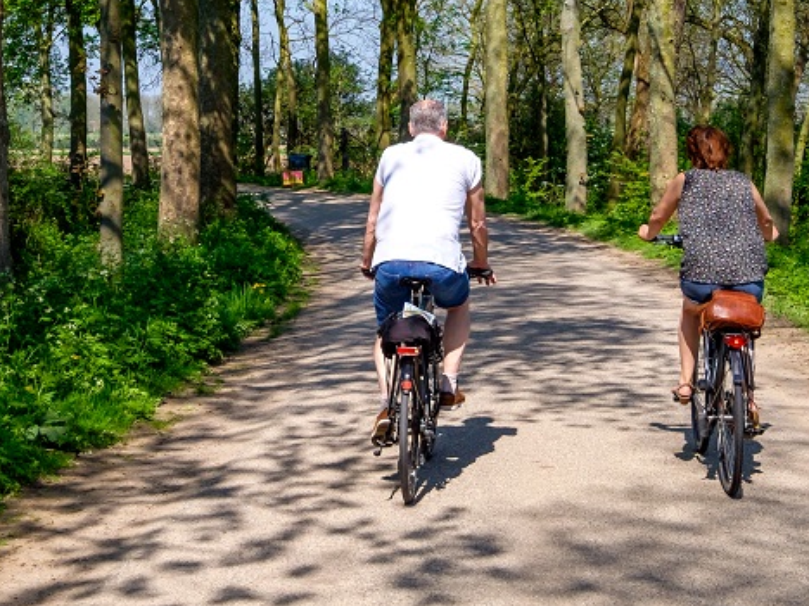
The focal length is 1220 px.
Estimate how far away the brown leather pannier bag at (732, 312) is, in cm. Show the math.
Opposite edges: (702, 308), (764, 314)
Physical size ≈ 34.9 cm
Apparent size = √((764 - 702)² + (314 - 308)²) = 62 px
Distance from the camera = focal length · physical size / apparent size = 1220 · 34.9 / 62 = 686.7 cm
